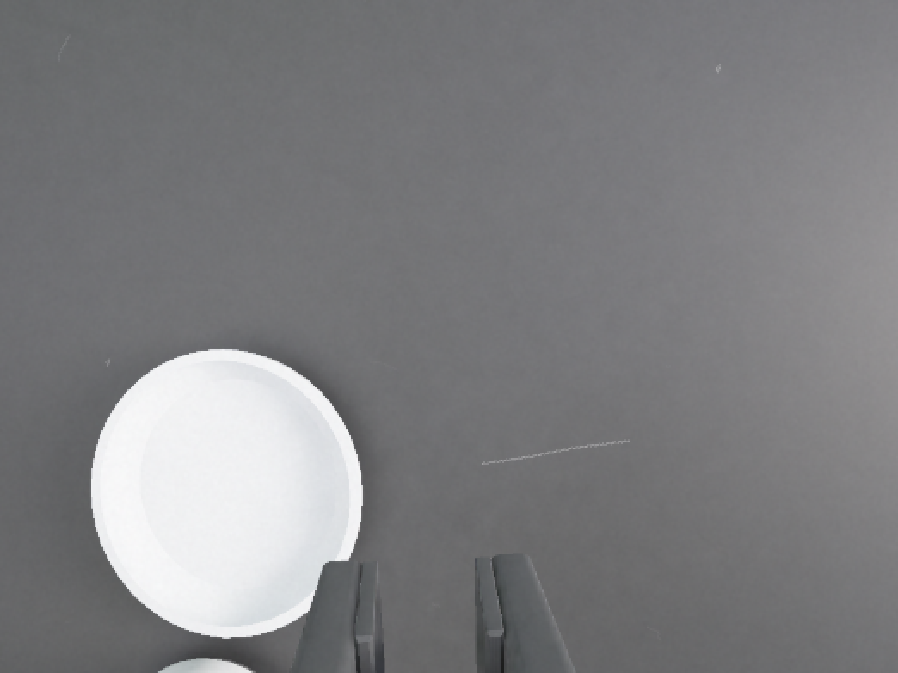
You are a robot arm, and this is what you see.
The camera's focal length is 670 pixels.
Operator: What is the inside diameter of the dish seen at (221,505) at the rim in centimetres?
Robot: approximately 6.8 cm
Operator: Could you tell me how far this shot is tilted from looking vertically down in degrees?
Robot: approximately 7 deg
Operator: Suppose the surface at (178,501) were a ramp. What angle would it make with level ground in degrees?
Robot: approximately 0 deg
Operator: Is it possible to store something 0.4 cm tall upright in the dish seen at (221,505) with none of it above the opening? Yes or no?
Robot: yes
